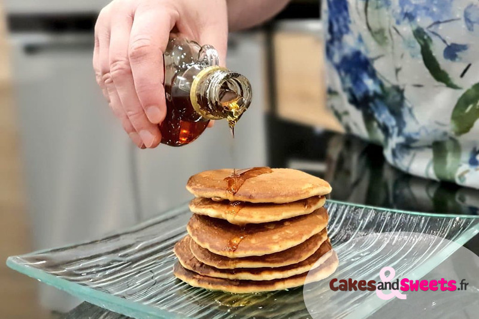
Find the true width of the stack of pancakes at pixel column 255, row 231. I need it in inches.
Approx. 4.1 in
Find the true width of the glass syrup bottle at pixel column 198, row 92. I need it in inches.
Approx. 2.7 in
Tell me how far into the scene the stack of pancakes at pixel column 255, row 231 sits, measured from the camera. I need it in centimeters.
Approx. 59.3 cm
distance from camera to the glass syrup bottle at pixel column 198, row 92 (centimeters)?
Approx. 60.1 cm
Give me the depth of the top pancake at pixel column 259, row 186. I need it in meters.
Approx. 0.594 m
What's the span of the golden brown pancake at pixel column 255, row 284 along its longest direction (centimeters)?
Approx. 10.7 cm
